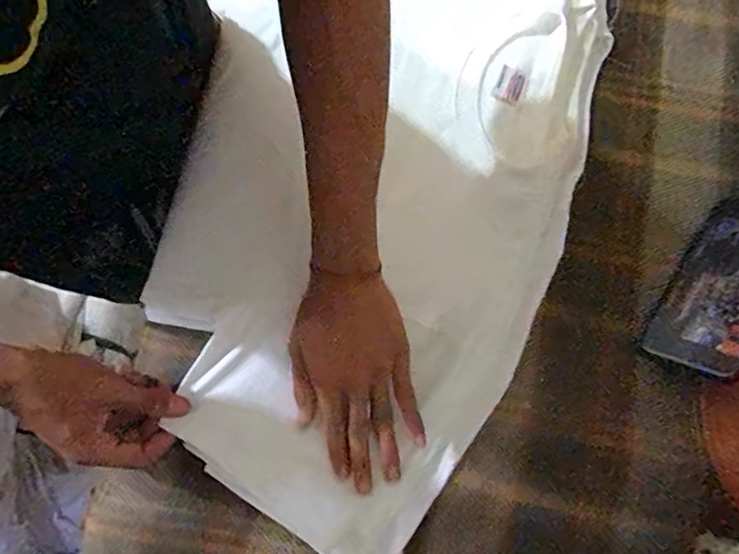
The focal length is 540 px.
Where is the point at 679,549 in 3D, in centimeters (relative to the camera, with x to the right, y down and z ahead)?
(24.2, 21.3, 42.0)

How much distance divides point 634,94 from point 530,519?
0.42 metres

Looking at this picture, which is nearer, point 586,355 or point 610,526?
point 610,526

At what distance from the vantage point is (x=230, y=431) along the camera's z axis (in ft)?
1.53

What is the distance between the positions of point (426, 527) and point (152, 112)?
0.45m

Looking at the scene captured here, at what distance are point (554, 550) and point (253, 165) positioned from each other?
0.44 metres

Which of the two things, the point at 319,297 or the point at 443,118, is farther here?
the point at 443,118

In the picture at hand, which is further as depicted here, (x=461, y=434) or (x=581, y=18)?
(x=581, y=18)

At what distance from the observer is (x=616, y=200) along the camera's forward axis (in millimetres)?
515

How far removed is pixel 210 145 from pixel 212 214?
69mm

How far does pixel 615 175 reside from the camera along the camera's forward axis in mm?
524

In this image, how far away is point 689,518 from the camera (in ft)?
1.39

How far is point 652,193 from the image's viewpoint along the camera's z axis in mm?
508

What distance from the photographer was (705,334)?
438mm

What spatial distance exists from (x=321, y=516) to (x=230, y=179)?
0.33 m

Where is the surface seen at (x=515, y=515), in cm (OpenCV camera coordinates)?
(12.2, 20.0, 45.0)

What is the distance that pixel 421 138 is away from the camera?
0.53m

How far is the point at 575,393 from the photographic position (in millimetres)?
480

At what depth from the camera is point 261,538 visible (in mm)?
465

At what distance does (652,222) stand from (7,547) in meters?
1.20

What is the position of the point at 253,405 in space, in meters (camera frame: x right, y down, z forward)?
(-0.102, 0.112, 0.471)
